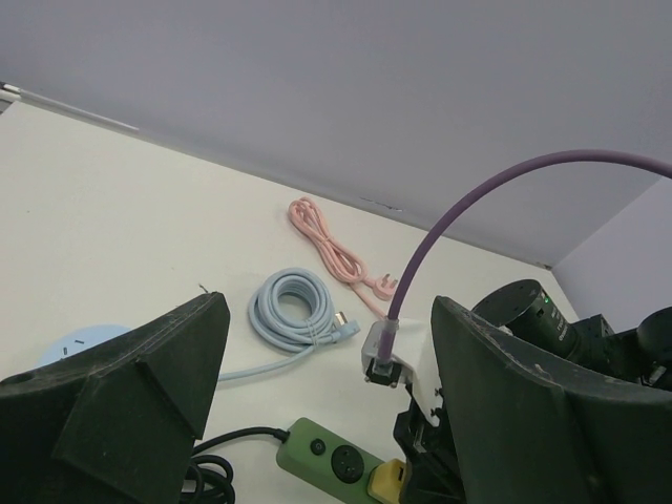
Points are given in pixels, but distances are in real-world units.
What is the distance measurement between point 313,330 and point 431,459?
9.20 inches

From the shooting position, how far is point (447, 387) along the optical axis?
4.84 inches

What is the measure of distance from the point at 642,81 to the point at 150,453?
34.92 inches

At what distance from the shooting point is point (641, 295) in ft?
2.75

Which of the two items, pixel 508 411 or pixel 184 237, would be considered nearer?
pixel 508 411

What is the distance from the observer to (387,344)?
0.30 metres

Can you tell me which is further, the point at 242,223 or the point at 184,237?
the point at 242,223

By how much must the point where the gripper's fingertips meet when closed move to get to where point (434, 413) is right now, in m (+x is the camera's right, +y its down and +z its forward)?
(0.072, 0.096, 0.144)

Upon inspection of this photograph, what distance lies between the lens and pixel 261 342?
0.50m

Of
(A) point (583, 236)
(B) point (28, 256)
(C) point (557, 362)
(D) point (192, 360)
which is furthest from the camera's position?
(A) point (583, 236)

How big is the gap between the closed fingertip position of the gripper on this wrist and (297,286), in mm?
394

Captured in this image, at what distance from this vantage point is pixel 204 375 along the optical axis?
123 millimetres

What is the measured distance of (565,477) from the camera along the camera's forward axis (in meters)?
0.06

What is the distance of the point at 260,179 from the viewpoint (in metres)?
0.72

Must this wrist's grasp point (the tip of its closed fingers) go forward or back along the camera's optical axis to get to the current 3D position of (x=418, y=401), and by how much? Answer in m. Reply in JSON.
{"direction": "forward", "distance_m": 0.150}

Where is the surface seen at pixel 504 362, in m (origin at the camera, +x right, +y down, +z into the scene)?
(0.033, 0.022, 0.083)

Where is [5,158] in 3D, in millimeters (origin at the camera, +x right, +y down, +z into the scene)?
(-425, -124, 516)

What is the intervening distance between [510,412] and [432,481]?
0.955ft

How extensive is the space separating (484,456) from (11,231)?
545 millimetres

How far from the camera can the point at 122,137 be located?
0.64m

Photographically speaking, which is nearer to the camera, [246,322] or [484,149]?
[246,322]

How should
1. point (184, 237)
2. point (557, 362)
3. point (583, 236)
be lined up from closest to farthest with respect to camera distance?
point (557, 362) < point (184, 237) < point (583, 236)

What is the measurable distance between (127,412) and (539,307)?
229 millimetres

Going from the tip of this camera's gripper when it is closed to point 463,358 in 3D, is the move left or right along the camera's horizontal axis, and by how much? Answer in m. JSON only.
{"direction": "right", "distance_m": 0.037}

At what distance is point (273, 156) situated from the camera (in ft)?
2.44

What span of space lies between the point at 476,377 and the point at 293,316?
0.46 m

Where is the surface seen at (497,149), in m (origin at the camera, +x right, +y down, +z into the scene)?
(0.296, -0.201, 0.772)
